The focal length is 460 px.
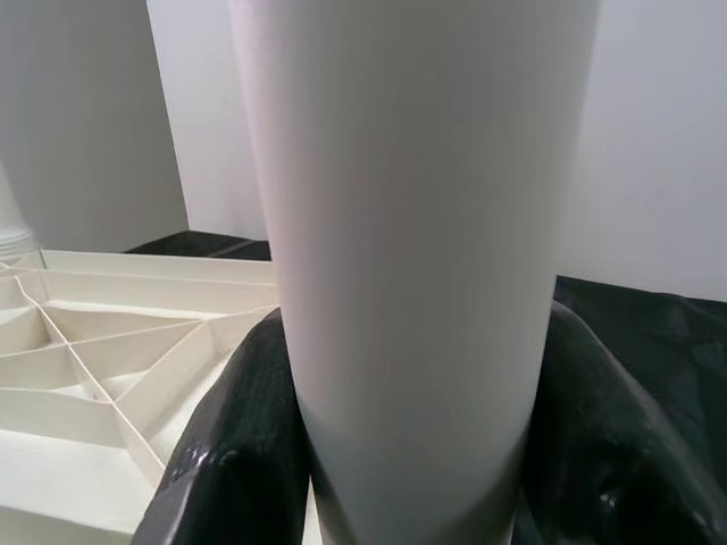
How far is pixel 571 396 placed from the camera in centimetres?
5.8

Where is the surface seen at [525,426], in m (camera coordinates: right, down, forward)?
(0.022, 0.022, 0.062)

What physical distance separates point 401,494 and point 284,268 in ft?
0.110

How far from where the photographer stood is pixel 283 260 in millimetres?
56

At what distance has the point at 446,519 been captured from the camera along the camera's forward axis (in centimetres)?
6.1

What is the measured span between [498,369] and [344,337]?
0.019m

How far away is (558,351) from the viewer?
6.4cm

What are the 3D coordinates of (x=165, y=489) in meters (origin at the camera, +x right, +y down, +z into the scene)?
(-0.025, 0.027, 0.055)

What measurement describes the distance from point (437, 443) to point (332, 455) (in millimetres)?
15

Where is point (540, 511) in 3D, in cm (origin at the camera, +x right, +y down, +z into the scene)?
(2.3, 3.3, 6.1)

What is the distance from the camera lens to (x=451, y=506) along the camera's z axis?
0.060 metres

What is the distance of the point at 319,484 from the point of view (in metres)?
0.066

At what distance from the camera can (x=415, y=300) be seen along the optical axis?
0.168ft

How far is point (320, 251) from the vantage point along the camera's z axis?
54 mm

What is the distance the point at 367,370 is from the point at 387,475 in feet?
0.052

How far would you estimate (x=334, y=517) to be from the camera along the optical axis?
0.066 metres
